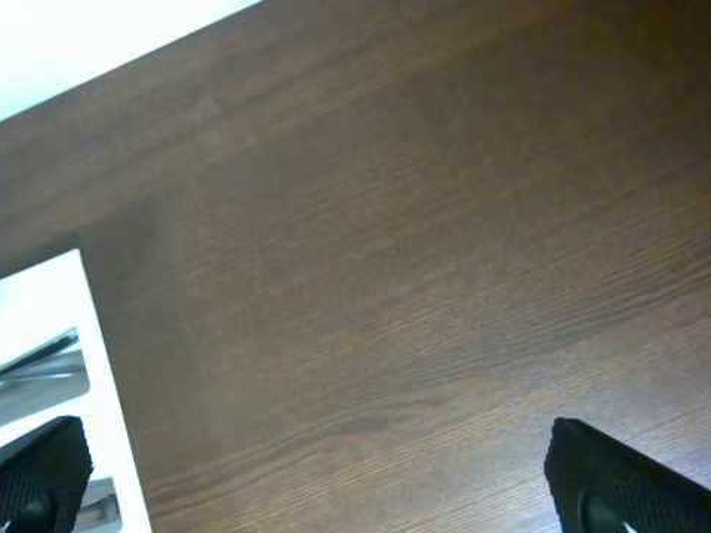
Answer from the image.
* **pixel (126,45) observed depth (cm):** 45.2
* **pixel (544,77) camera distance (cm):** 44.5
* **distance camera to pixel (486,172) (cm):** 42.6
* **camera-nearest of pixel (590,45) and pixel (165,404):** pixel (165,404)
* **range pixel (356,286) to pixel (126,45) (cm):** 32.9
